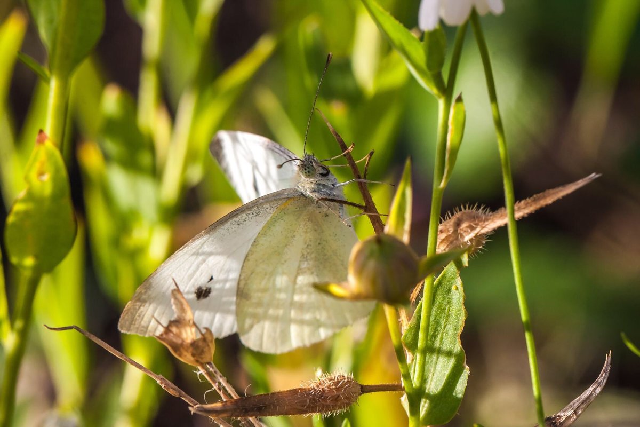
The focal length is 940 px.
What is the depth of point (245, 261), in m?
0.14
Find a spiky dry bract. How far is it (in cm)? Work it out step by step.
Position in the image: (489, 221)
Opposite edges: (438, 241), (599, 175)
Apparent size = sqrt((599 - 438)^2 + (241 - 175)^2) = 174 px
Physical size: about 2.1 cm
Depth = focal length * physical size / apparent size = 940 * 2.1 / 174 = 11.3 cm
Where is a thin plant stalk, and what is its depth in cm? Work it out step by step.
Position in the image: (434, 215)
Opposite edges: (418, 423), (460, 26)
Apparent size = sqrt((460 - 418)^2 + (423 - 26)^2) = 399 px
Physical size: about 4.4 cm
Depth = focal length * physical size / apparent size = 940 * 4.4 / 399 = 10.4 cm
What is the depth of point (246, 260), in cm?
14.6
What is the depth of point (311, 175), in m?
0.14
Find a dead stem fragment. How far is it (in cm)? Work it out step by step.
Position in the image: (297, 398)
Opposite edges: (195, 412), (400, 385)
Apparent size = sqrt((400 - 195)^2 + (412 - 385)^2) = 207 px
Physical size: about 2.3 cm
Depth = focal length * physical size / apparent size = 940 * 2.3 / 207 = 10.4 cm
